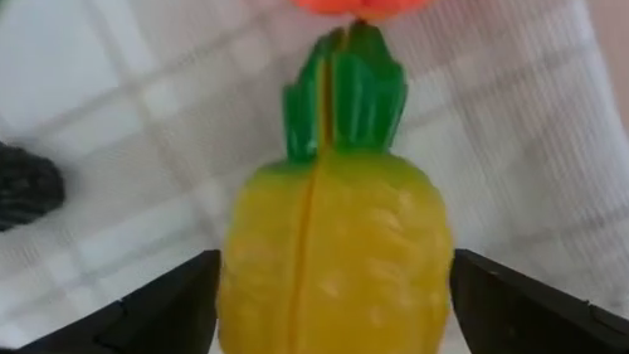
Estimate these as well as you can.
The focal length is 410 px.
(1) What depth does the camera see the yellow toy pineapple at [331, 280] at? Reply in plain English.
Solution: The image puts the yellow toy pineapple at [331, 280] at a depth of 7.1 centimeters.
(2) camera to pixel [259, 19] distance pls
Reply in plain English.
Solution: The image puts pixel [259, 19] at a depth of 9.6 centimeters.
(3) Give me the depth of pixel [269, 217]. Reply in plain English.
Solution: From the viewpoint of this photo, pixel [269, 217] is 7.6 centimeters away.
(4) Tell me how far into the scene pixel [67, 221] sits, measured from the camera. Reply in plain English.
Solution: From the lens, pixel [67, 221] is about 10.3 centimeters away.
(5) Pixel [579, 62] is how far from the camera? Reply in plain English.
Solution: Pixel [579, 62] has a depth from the camera of 9.8 centimeters.
